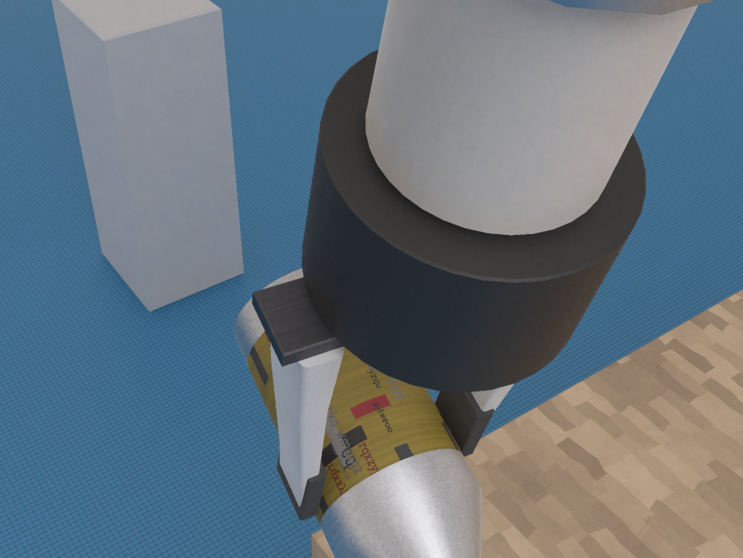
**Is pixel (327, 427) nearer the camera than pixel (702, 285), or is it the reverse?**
Pixel (327, 427).

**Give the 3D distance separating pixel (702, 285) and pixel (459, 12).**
Approx. 1978 mm.

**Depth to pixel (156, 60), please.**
Approx. 1648 mm.

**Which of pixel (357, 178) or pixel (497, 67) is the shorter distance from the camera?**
Pixel (497, 67).

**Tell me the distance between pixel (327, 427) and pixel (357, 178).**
Approx. 148 mm.

